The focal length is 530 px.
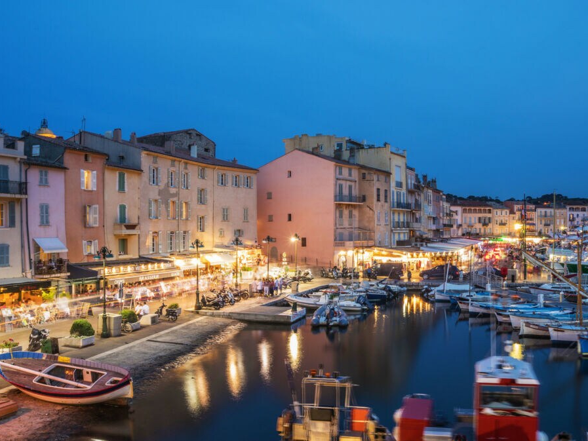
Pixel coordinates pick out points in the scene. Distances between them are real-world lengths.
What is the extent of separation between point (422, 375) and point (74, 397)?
47.2 ft

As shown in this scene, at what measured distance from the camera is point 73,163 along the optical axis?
34481mm

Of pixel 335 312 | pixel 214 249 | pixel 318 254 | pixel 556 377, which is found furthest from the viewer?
pixel 318 254

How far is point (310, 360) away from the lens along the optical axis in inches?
969

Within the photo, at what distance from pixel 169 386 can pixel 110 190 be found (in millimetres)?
22266

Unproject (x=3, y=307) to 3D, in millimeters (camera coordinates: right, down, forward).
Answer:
(-15012, 4510, 26692)

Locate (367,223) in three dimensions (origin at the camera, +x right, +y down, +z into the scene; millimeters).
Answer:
(8695, 388, 64216)

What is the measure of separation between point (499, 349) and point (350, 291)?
15.5m

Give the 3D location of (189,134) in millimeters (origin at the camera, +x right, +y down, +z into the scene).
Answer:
(-11724, -9594, 58935)

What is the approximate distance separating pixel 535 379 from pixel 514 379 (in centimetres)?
53

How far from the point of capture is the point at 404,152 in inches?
2868

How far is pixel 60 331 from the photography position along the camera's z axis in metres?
25.7

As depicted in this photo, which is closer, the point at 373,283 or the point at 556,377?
the point at 556,377

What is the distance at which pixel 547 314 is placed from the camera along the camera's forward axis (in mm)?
34067

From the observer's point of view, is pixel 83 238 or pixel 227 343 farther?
pixel 83 238

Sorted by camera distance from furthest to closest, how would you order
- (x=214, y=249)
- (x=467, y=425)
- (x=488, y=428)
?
(x=214, y=249) > (x=467, y=425) > (x=488, y=428)

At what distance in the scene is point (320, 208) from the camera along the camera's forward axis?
196ft

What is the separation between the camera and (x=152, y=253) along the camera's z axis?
138 feet

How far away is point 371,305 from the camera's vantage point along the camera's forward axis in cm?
4162

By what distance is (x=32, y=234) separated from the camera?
31367mm

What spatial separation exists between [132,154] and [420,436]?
109ft

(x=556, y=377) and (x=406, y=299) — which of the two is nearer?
(x=556, y=377)

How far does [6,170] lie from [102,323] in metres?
11.5
